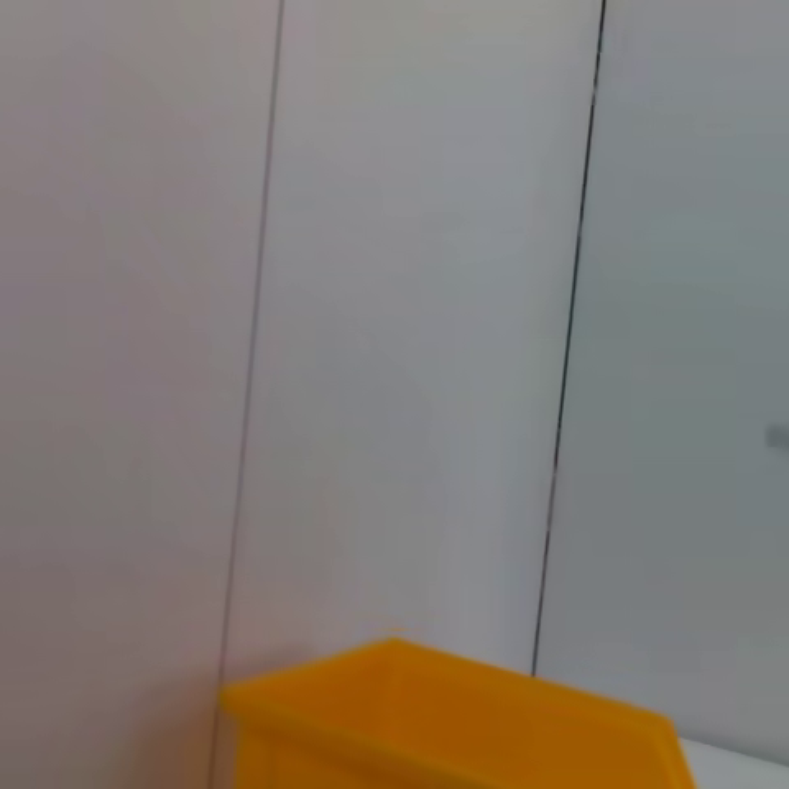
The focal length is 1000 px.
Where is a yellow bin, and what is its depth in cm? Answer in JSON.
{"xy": [396, 714], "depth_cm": 59.2}
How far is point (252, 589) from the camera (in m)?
0.564
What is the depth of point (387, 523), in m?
0.674
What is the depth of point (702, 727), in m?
0.836
